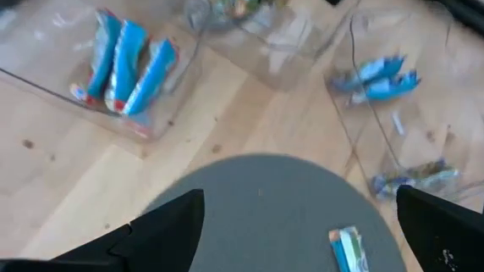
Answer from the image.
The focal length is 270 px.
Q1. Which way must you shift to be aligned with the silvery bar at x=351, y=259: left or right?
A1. Right.

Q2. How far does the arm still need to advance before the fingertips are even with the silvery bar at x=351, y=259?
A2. 17.5cm.

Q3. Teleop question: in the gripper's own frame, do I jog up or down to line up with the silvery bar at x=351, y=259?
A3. Down.

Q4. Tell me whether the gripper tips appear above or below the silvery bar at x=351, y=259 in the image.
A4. Above.

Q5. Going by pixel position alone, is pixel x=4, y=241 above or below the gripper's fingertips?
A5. Below.

